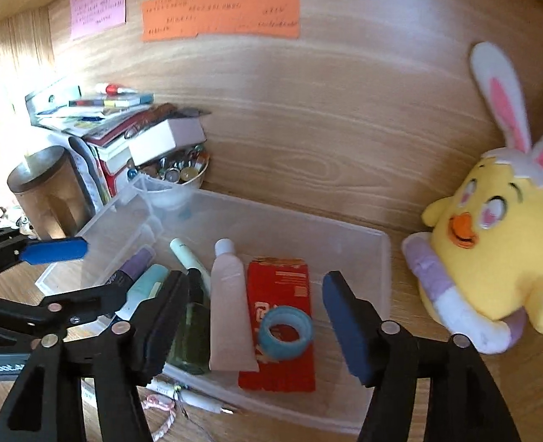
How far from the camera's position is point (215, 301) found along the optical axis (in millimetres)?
200

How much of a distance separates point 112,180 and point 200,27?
22.2 cm

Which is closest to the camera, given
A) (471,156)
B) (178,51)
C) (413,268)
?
(413,268)

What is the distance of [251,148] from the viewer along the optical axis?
321 mm

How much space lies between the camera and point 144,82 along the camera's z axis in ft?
0.98

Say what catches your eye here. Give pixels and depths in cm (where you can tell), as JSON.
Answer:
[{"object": "red packet", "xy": [279, 290], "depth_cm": 21.5}, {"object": "yellow chick plush", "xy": [497, 236]}, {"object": "blue tape roll", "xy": [285, 330], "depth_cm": 17.6}]

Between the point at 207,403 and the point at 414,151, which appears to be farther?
the point at 414,151

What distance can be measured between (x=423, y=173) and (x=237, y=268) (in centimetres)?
23.5

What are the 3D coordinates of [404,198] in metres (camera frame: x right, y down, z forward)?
(0.168, -0.027, 0.296)

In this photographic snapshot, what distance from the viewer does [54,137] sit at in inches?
8.76

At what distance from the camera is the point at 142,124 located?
0.25m

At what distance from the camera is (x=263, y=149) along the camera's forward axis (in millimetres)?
318

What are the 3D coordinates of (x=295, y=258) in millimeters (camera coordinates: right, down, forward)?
(24, 37, 256)

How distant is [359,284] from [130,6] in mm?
443

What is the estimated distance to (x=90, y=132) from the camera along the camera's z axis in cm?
23.2

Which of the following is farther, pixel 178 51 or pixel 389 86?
pixel 178 51

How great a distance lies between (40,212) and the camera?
0.610ft

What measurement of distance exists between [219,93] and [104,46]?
8.65 inches
